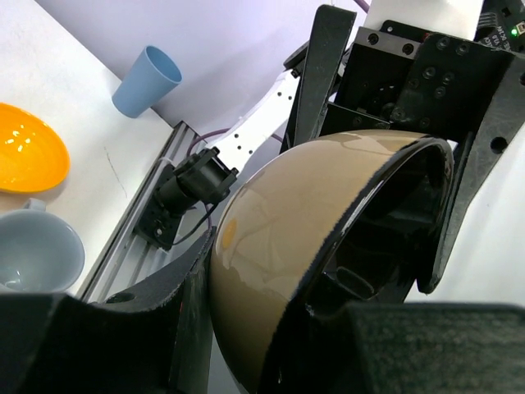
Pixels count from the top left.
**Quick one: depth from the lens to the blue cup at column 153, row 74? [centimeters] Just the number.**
57.4

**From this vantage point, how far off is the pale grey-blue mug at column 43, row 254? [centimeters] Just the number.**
32.8

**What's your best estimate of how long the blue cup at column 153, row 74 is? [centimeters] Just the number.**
14.2

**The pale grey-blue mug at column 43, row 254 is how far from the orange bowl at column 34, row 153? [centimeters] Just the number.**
16.0

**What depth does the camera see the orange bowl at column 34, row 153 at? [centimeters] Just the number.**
41.2

